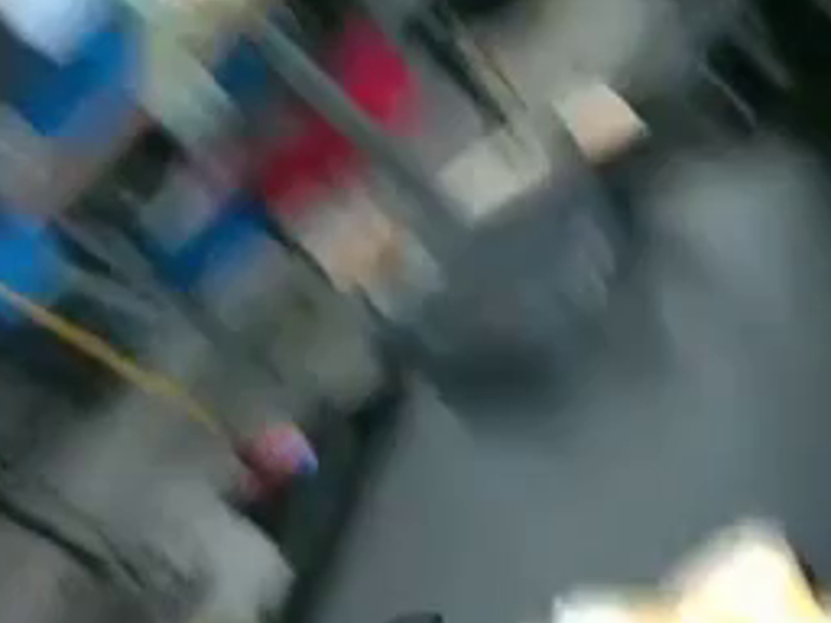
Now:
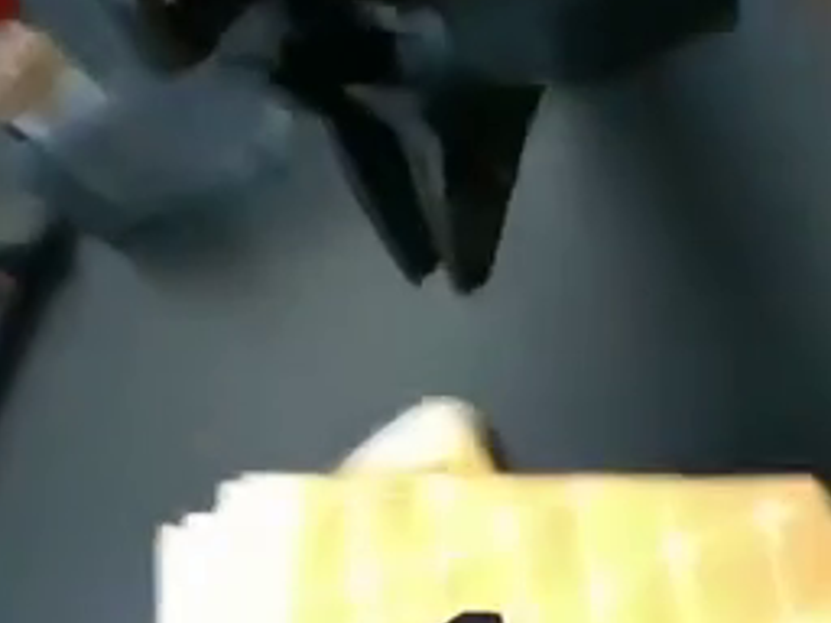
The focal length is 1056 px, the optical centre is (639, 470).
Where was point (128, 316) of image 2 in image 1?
[457, 455]
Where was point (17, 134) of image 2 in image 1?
[370, 301]
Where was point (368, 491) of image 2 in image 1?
[693, 616]
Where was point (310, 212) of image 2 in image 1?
[618, 358]
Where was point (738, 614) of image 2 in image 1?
out of view
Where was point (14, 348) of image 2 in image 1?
[354, 487]
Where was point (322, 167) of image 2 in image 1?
[628, 316]
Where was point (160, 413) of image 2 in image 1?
[489, 542]
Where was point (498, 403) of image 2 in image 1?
[808, 527]
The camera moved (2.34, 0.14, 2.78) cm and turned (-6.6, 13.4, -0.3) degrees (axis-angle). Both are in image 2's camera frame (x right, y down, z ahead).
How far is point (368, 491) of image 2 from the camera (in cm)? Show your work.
Same point in image 1: (693, 616)
Lens distortion: small
Corrected for the turn = (693, 616) rotated by (6.6, -13.4, 0.3) degrees = (444, 494)
Shift in x = 444 - 368 = 76 px
Pixels from centre = 444 - 639 = -195 px
Depth = (focal length * move right - pixels from centre * move ahead) / shift = (1056 * 2.34 - (-195) * 2.78) / 76 = (2471.04 - (-542.1)) / 76 = 3013.14 / 76 = 39.6 cm
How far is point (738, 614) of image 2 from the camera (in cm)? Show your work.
Same point in image 1: out of view, so can't triangulate
Depth by eye: about 29.7 cm
